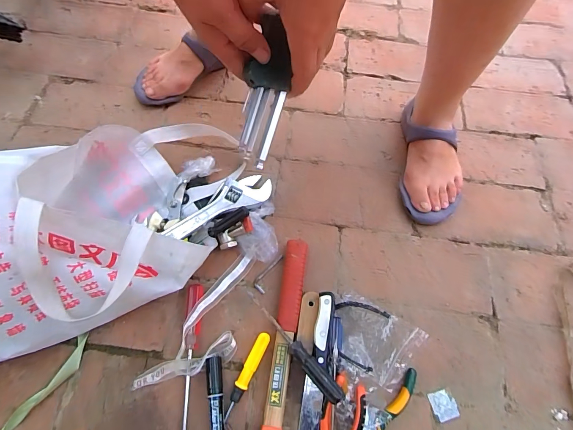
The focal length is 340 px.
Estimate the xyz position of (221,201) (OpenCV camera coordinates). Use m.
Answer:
(-0.101, -0.021, 0.528)

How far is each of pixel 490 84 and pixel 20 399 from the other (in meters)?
0.997

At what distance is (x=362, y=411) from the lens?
0.422 m

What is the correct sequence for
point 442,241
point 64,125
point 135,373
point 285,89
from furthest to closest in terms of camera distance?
point 64,125 → point 442,241 → point 135,373 → point 285,89

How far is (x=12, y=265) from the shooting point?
371mm

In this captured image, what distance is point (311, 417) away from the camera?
1.416 feet

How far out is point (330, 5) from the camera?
0.255 meters

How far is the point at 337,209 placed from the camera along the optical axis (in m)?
0.568

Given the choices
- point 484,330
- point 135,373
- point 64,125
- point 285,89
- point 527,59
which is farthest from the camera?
point 527,59

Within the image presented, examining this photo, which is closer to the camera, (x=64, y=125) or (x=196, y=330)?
(x=196, y=330)

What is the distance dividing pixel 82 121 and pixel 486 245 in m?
0.753

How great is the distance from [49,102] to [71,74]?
3.10 inches

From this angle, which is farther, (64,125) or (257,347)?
(64,125)

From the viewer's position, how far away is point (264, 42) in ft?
0.954

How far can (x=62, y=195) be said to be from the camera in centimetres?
47.7

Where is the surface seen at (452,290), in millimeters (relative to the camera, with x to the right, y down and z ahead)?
(257, 116, 522)

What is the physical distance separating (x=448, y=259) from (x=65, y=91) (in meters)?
0.778

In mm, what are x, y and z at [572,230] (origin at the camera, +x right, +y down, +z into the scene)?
(490, 27, 578)

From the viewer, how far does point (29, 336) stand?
0.414m

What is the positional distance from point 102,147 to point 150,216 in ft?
0.450

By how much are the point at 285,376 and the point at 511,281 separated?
389 mm

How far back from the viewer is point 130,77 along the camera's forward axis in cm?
67.5
